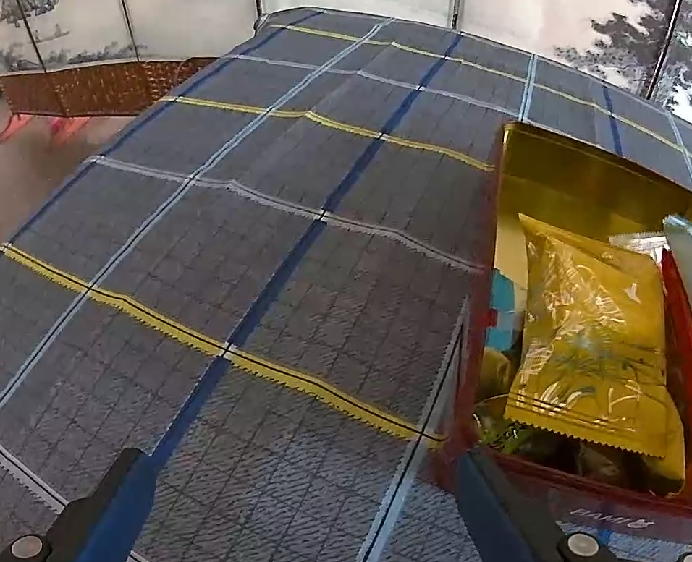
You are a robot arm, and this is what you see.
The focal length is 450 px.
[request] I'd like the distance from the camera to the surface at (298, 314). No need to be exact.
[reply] 0.23 m
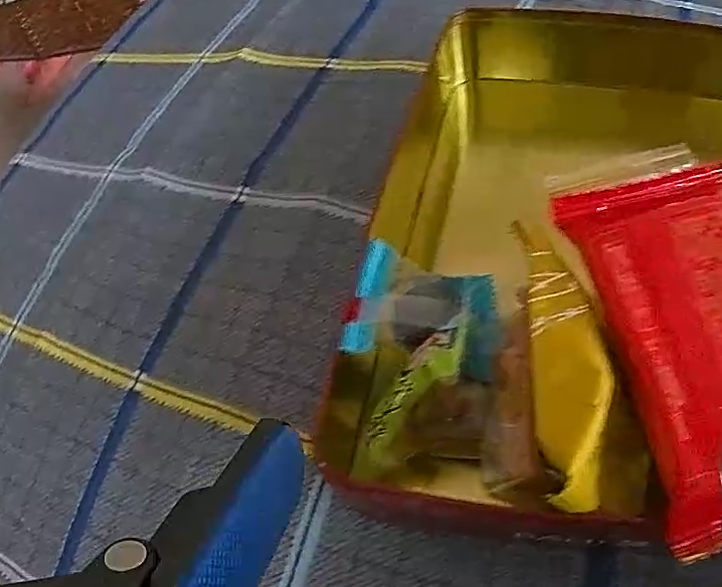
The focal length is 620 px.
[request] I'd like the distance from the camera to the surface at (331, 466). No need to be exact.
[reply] 0.19 m
